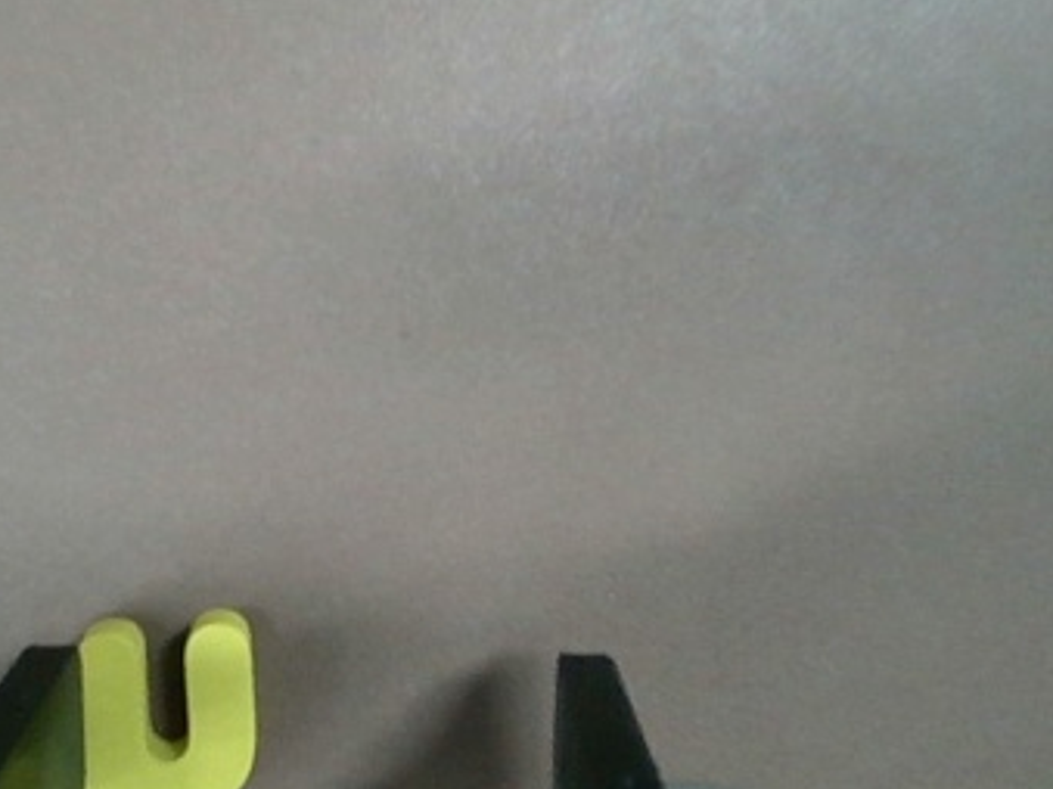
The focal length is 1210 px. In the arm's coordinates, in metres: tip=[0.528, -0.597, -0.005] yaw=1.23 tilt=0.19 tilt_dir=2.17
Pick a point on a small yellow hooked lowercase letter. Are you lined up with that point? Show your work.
Small yellow hooked lowercase letter: at (119, 765)
Going straight down, the gripper lands at: (316, 741)
Error right in the picture: about -0.027 m
Error up in the picture: about 0.000 m
Picture right, in the arm's axes = (cos(yaw), sin(yaw)) = (cos(1.23), sin(1.23)) = (0.334, 0.942)
Picture up, in the arm's axes = (-sin(yaw), cos(yaw)) = (-0.942, 0.334)
Move = error right * picture right + error up * picture up = -0.027 * (0.334, 0.942) + 0.000 * (-0.942, 0.334) = (-0.009, -0.025) m
Target = tip + move = (0.528, -0.597) + (-0.009, -0.025) = (0.519, -0.622) m
Distance to move = sqrt((-0.009)^2 + (-0.025)^2) = 0.027 m
Lined up (within 0.02 m)? 0.027 >= 0.02, so no
